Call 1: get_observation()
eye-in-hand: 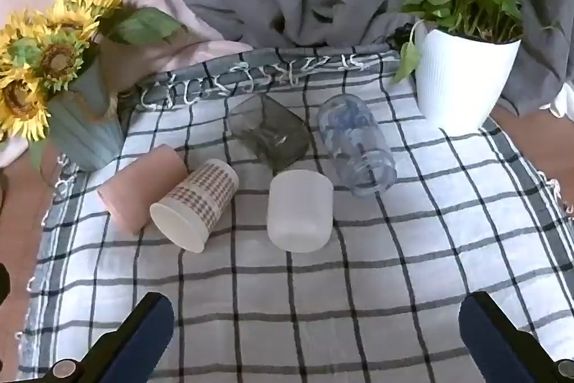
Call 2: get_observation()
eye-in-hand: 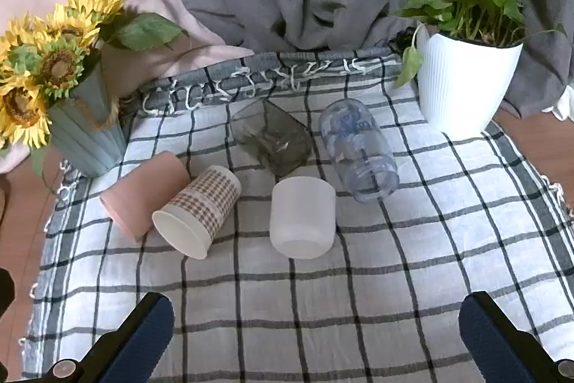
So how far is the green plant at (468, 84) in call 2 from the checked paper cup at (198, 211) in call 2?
The distance separating the green plant at (468, 84) in call 2 and the checked paper cup at (198, 211) in call 2 is roughly 13.4 inches.
